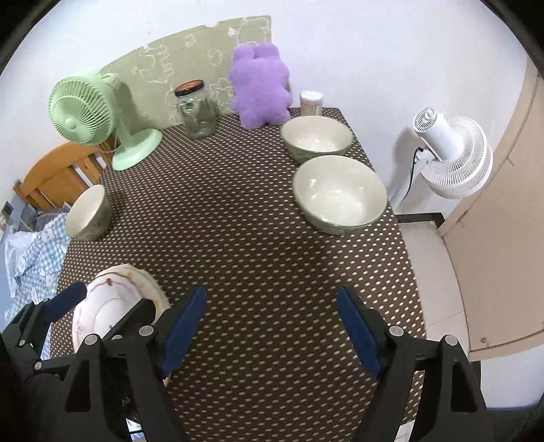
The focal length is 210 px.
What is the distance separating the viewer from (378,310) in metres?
0.234

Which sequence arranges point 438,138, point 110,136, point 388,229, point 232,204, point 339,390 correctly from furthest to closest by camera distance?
point 110,136, point 438,138, point 232,204, point 388,229, point 339,390

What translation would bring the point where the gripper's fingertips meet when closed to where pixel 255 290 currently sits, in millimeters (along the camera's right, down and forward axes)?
(-21, 38, 135)

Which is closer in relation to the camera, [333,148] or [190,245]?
[190,245]

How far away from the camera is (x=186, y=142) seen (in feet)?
1.520

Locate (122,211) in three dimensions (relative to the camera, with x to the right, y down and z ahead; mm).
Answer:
(-314, -44, 362)

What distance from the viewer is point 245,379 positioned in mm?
204

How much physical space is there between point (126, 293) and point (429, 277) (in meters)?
1.304

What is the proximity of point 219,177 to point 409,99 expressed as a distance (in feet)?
2.065

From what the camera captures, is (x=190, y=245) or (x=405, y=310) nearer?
(x=405, y=310)

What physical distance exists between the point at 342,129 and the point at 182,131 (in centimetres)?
42.2

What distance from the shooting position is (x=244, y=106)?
408 millimetres

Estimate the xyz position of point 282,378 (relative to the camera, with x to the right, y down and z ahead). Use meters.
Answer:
(0.013, 0.171, 0.204)

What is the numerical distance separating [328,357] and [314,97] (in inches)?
19.83

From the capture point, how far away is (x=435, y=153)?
43.2 cm

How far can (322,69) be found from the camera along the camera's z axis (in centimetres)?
41.5

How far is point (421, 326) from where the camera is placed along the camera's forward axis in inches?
8.32

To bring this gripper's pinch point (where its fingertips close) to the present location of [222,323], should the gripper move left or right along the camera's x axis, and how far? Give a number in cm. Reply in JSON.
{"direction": "left", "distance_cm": 6.2}

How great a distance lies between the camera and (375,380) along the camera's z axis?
18.7 centimetres

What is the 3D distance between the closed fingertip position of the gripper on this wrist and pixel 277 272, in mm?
146

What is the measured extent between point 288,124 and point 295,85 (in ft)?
0.771

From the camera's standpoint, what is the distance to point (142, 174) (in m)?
0.419

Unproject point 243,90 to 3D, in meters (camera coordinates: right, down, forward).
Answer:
(-0.061, -0.319, 0.389)

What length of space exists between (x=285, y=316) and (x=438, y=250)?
126.0 centimetres

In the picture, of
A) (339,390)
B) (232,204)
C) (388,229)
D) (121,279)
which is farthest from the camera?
(232,204)

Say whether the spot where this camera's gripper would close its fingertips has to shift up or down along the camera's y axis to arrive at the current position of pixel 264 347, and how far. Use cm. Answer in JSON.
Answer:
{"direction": "down", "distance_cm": 10.3}

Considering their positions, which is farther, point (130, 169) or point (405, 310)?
point (130, 169)
